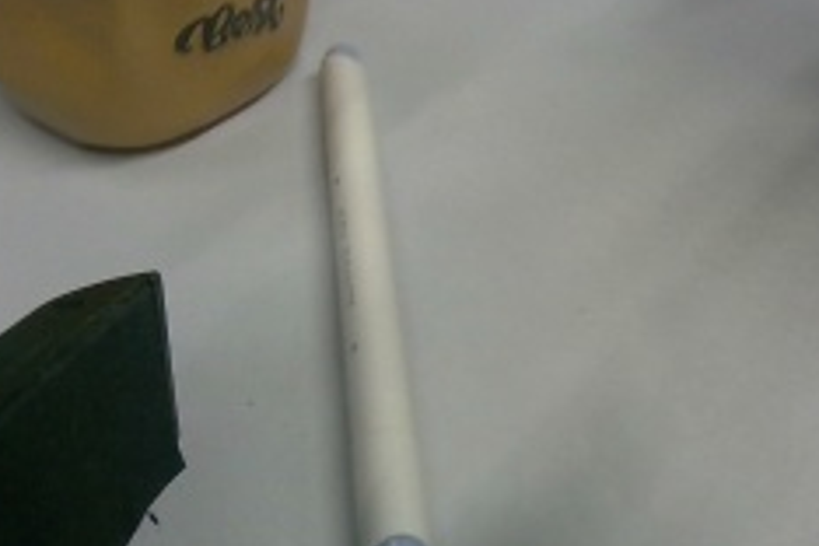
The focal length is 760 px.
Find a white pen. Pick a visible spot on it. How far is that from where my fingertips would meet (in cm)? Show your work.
Where the fingertips would meet: pixel (530, 327), depth ≈ 11.4 cm
White pen: pixel (379, 411), depth ≈ 14.9 cm
Forward = object depth − fingertip depth = 14.9 − 11.4 = 3.5 cm
Right of the fingertips ≈ -2.6 cm
Down from the fingertips ≈ 1.9 cm
Total distance = √(forward² + right² + down²) = √(3.5² + (-2.6)² + 1.9²) = 4.8 cm
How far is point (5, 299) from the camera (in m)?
0.158
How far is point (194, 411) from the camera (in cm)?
15.2
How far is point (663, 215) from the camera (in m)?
0.216
